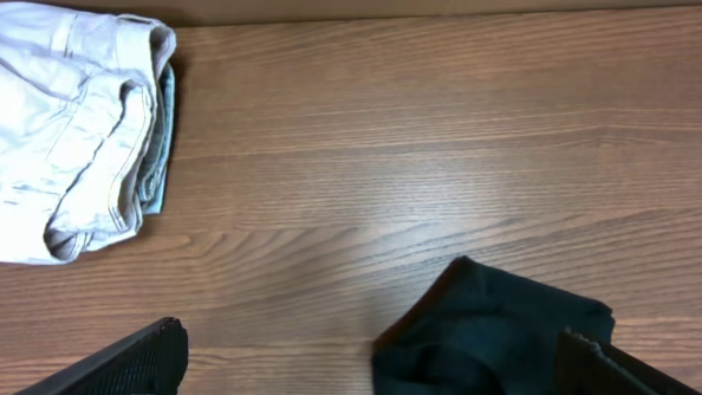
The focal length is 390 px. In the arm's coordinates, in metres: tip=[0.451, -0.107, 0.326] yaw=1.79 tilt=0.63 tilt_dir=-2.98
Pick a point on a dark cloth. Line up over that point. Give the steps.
Dark cloth: at (463, 356)
Going straight down, the gripper lands at: (358, 287)
Offset right in the picture ≈ 0.108 m
Offset up in the picture ≈ -0.068 m
Picture right, in the arm's axes = (cos(yaw), sin(yaw)) = (cos(1.79), sin(1.79)) = (-0.217, 0.976)
Picture up, in the arm's axes = (-sin(yaw), cos(yaw)) = (-0.976, -0.217)
Move = offset right · picture right + offset up · picture up = 0.108 · (-0.217, 0.976) + (-0.068) · (-0.976, -0.217) = (0.043, 0.120) m
Target = tip + move = (0.451, -0.107) + (0.043, 0.120) = (0.494, 0.013) m
Distance to move = √(0.043² + 0.120²) = 0.127 m
Lined up already (within 0.02 m)? 0.127 ≥ 0.02, so no
